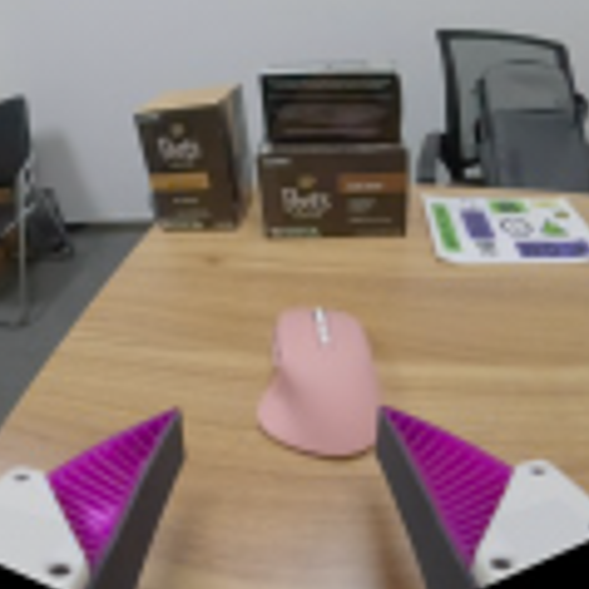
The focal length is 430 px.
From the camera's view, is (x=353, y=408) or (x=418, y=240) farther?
(x=418, y=240)

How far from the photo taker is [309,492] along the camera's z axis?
234 millimetres

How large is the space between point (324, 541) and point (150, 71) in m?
1.774

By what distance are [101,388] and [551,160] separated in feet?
3.498

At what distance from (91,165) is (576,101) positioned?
1.977 metres

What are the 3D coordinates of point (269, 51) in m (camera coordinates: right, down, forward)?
(-0.082, -0.890, 1.421)

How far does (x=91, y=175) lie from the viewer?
6.100 ft

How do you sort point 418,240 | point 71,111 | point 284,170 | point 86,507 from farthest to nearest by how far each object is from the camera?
point 71,111
point 418,240
point 284,170
point 86,507

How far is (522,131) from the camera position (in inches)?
35.81

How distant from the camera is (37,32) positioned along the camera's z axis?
1428 millimetres

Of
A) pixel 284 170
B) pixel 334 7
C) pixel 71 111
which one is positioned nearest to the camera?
pixel 284 170

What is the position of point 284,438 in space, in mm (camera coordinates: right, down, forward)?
(-5, 88, 256)

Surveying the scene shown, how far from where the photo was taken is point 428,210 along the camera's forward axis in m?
0.472

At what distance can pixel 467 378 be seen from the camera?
0.944ft

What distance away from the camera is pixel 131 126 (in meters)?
1.681

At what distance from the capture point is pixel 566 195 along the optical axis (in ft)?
1.590

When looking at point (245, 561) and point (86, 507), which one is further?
point (245, 561)

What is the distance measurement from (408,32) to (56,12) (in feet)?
4.863

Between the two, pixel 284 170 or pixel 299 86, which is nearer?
pixel 299 86

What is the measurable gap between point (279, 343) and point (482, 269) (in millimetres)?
225

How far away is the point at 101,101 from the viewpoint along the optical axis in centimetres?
162.3

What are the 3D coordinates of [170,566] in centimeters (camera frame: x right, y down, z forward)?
(-6.5, 15.4, 19.8)

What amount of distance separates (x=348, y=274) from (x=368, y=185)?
90 millimetres
